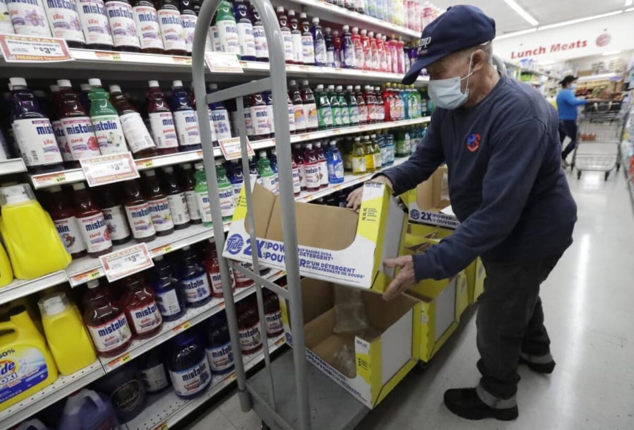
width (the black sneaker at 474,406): 4.3 inches
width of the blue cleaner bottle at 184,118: 3.0 inches
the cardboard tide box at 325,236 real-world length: 17.5 inches
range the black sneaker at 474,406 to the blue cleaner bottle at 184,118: 56.3 inches
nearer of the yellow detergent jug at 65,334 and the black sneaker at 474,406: the yellow detergent jug
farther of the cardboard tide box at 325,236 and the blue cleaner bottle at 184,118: the blue cleaner bottle
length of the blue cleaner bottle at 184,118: 9.6 inches
